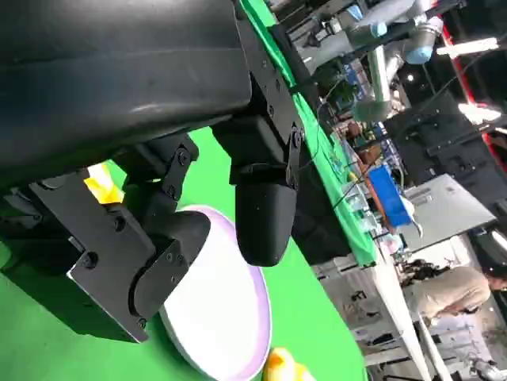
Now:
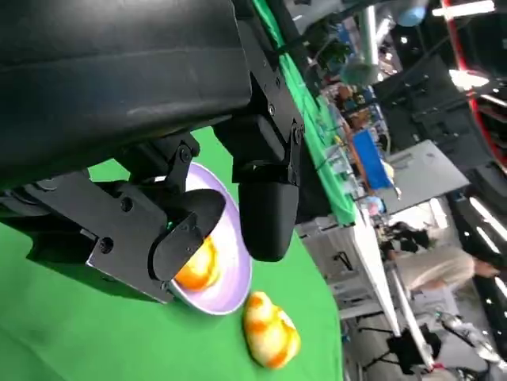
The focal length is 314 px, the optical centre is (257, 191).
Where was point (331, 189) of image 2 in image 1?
[349, 227]
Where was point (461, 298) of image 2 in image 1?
[492, 340]
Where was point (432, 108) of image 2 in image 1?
[447, 142]
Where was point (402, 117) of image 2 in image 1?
[416, 151]
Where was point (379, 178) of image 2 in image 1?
[398, 214]
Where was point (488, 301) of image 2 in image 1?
out of view
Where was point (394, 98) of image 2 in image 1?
[407, 133]
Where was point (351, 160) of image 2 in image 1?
[367, 195]
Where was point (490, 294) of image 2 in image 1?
out of view
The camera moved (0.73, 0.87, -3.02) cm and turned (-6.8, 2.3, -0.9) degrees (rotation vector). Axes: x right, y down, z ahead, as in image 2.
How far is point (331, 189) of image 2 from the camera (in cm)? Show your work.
Same point in image 1: (349, 227)
Lens distortion: small
Corrected for the turn = (349, 227) rotated by (6.8, -2.3, 0.9) degrees = (335, 191)
Shift in x = 335 - 331 = 4 px, too small to triangulate
Depth ~ 114.5 cm
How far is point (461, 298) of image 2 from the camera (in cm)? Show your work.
Same point in image 1: (492, 340)
Lens distortion: small
Corrected for the turn = (492, 340) rotated by (6.8, -2.3, 0.9) degrees = (461, 296)
Shift in y = 296 - 298 = -2 px, too small to triangulate
Depth ~ 408.9 cm
